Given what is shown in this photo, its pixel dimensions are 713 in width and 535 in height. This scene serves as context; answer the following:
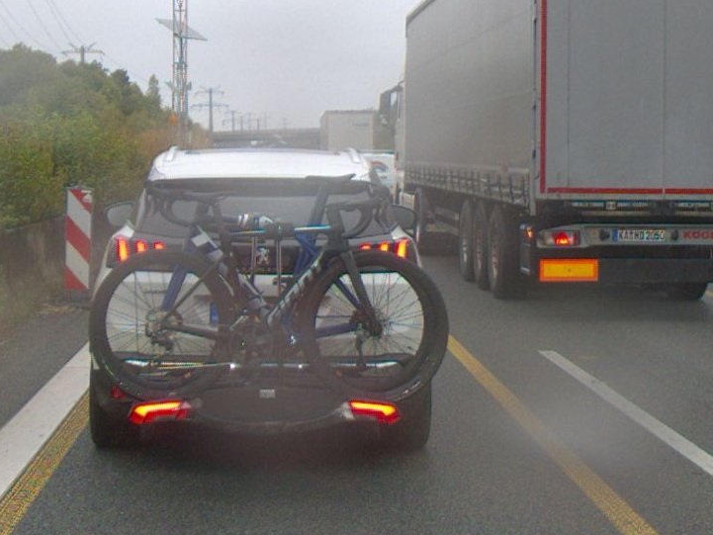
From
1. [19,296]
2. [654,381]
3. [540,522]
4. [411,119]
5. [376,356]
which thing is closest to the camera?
[540,522]

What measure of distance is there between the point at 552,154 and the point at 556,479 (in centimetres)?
752

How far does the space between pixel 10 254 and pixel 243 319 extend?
8467mm

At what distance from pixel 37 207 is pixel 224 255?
9.42 m

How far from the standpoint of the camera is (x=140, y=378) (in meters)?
7.33

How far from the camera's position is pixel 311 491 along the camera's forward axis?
7.21m

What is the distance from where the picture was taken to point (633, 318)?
15.8 m

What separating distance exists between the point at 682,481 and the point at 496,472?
2.94 feet

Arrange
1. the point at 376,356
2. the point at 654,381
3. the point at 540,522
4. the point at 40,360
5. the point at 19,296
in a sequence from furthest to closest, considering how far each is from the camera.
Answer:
1. the point at 19,296
2. the point at 40,360
3. the point at 654,381
4. the point at 376,356
5. the point at 540,522

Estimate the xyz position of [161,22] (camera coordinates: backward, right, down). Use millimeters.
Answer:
(-65824, -8128, -9719)

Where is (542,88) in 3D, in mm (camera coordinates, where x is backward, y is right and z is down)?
(-15115, 1760, -1614)

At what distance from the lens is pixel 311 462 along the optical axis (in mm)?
7189

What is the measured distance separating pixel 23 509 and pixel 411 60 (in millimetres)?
22579

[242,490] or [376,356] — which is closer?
[242,490]

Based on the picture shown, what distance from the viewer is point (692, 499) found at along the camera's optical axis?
7.47 metres

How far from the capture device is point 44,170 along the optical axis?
1788cm

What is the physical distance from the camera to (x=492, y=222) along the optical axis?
63.1ft

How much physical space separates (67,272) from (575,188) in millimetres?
5194

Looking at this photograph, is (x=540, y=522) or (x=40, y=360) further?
(x=40, y=360)

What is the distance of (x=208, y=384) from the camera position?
23.6 ft

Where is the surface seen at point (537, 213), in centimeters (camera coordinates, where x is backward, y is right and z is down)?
(-1576, 177, -51)

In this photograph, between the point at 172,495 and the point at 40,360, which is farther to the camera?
the point at 40,360

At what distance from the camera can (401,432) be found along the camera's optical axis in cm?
842
